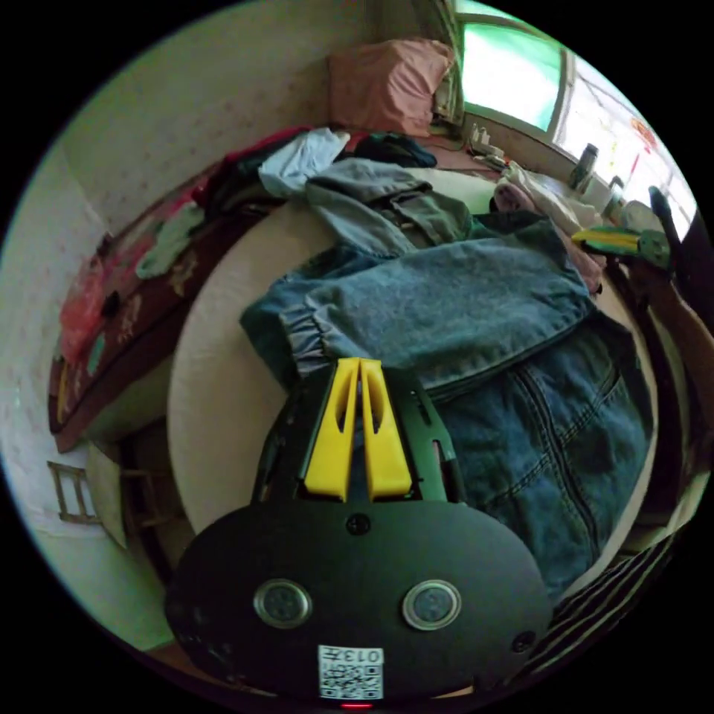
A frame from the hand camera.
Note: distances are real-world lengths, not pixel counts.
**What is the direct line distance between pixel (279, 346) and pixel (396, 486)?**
6.8 inches

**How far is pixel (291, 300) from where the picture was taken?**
8.2 inches

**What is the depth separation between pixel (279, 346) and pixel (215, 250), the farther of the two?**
9.1 inches

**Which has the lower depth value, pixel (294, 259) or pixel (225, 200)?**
pixel (294, 259)

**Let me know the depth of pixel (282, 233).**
12.9 inches

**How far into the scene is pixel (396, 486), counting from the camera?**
2.4 inches

